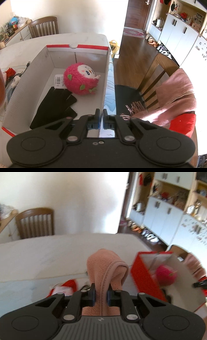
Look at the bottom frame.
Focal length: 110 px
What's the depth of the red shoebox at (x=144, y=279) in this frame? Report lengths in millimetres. 330 millimetres from the camera.
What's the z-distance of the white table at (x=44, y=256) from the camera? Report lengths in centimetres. Depth: 44 centimetres.
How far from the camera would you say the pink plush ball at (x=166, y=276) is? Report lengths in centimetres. It's 36 centimetres away.
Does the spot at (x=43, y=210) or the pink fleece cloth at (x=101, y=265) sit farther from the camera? That's the spot at (x=43, y=210).
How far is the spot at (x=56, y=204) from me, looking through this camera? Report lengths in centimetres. I'd say 101 centimetres.
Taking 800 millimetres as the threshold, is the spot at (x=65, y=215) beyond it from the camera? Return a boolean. True
